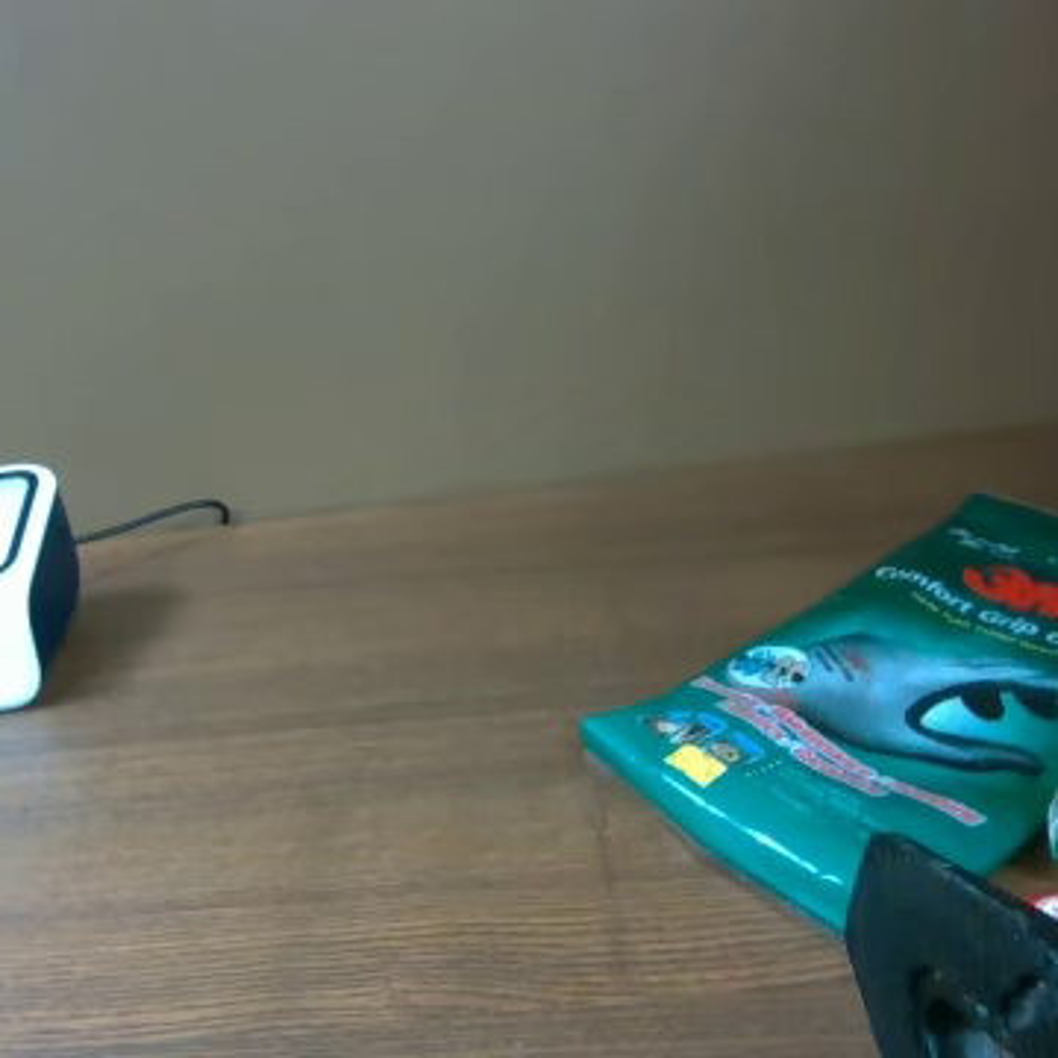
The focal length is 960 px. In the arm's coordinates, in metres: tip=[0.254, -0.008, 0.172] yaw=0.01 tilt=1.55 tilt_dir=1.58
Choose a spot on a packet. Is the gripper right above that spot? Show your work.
Packet: pixel (900, 718)
Where the gripper would land: below the image
Gap right in the image ≈ 0.172 m
Gap up in the image ≈ 0.224 m
Image right, in the arm's axes = (cos(yaw), sin(yaw)) = (cos(0.01), sin(0.01)) = (1.000, 0.010)
Image up, in the arm's axes = (-sin(yaw), cos(yaw)) = (-0.010, 1.000)
Move = gap right × image right + gap up × image up = 0.172 × (1.000, 0.010) + 0.224 × (-0.010, 1.000) = (0.170, 0.226) m
New position = tip + move = (0.254, -0.008) + (0.170, 0.226) = (0.424, 0.218) m
Distance to move = √(0.170² + 0.226²) = 0.283 m
Lined up (within 0.02 m)? 0.283 ≥ 0.02, so no
